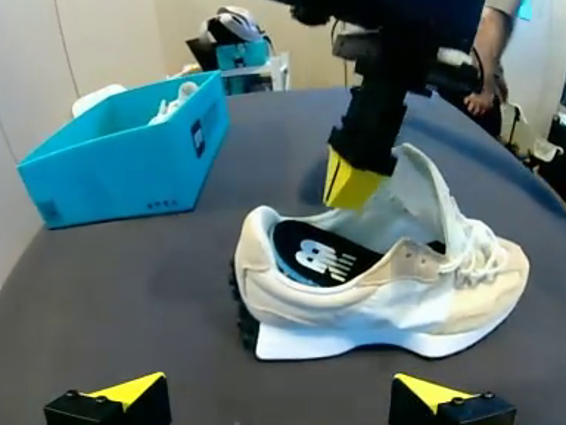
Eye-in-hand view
Depth reading at point [140, 344]? No need to be exact.
=> 27 centimeters
Depth reading at the shoe near [389, 269]? No need to be exact.
=> 19 centimeters
Depth reading at point [497, 278]? No need to be exact.
=> 22 centimeters
